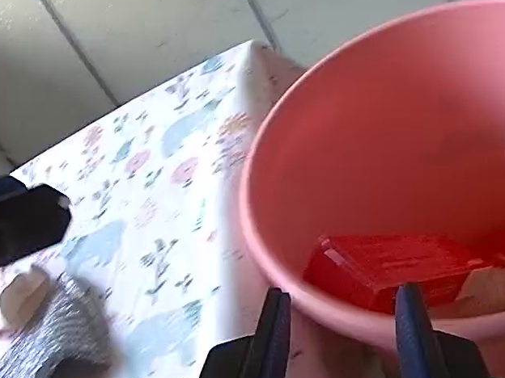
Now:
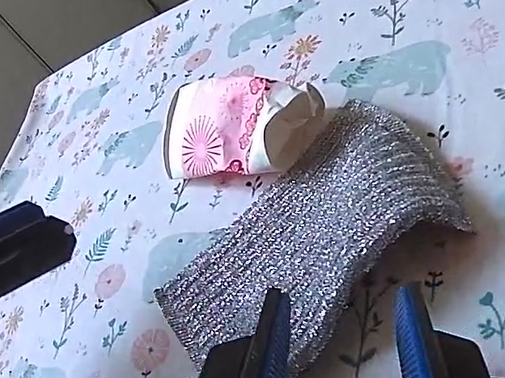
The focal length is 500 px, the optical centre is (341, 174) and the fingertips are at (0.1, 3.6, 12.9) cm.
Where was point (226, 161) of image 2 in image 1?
out of view
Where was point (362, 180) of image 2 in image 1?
[46, 333]
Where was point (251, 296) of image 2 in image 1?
out of view
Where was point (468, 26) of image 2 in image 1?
[141, 205]
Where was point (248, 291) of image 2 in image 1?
out of view
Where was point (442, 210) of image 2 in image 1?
[79, 351]
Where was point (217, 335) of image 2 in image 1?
out of view
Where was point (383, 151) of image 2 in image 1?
[61, 311]
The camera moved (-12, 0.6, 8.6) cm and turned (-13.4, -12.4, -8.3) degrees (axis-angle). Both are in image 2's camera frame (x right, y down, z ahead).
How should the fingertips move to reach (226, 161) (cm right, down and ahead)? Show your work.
In image 1: out of view, so can't triangulate
Depth ≈ 22.0 cm
Right of the camera = (x − centre x) × depth ÷ focal length = (226 − 341) × 22.0 ÷ 500 = -5.1 cm
Down from the camera = (y − centre y) × depth ÷ focal length = (161 − 174) × 22.0 ÷ 500 = -0.6 cm
Offset = (right, down, depth) − fingertips = (-5.1, -0.6, 22.0) − (0.1, 3.6, 12.9) = (-5.2, -4.2, 9.1) cm
Between the fingers? no
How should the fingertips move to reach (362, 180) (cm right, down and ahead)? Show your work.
In image 1: (46, 333)
Lens distortion: too large to triangulate
Depth ≈ 18.0 cm
Right of the camera = (x − centre x) × depth ÷ focal length = (362 − 341) × 18.0 ÷ 500 = 0.8 cm
Down from the camera = (y − centre y) × depth ÷ focal length = (180 − 174) × 18.0 ÷ 500 = 0.2 cm
Offset = (right, down, depth) − fingertips = (0.8, 0.2, 18.0) − (0.1, 3.6, 12.9) = (0.7, -3.4, 5.1) cm
Between the fingers? no
